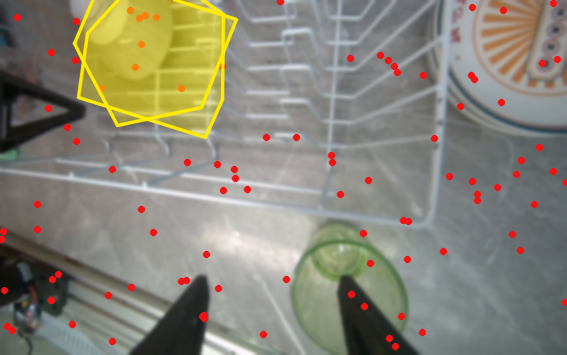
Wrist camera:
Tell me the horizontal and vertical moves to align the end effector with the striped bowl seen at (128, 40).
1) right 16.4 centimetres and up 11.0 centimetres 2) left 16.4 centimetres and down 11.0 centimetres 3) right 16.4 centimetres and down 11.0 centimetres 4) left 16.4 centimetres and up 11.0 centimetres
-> 4) left 16.4 centimetres and up 11.0 centimetres
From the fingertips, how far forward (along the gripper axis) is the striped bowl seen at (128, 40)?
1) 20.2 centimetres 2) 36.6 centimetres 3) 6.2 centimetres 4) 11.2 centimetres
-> 1) 20.2 centimetres
